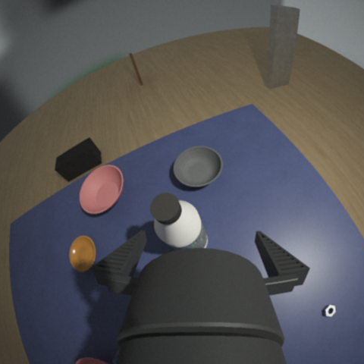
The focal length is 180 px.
depth of the bowl @ (198, 166) (mm) = 383
camera-nearest of the bottle @ (180, 227) and pixel (63, 271) = bottle @ (180, 227)
pixel (121, 109) vs the nut @ (331, 310) farther = pixel (121, 109)
pixel (252, 251) distance from viewpoint (mm) = 278
depth of pixel (363, 114) (mm) = 1349
pixel (352, 276) depth estimate (mm) = 197
